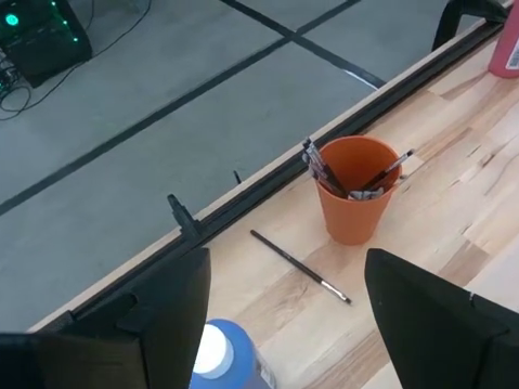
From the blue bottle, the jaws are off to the right as seen in the photo.
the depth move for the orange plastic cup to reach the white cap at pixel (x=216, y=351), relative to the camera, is closer
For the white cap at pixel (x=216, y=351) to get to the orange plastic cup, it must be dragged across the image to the right.
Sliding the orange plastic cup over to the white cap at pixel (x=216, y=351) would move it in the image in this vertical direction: down.
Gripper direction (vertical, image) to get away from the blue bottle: up.
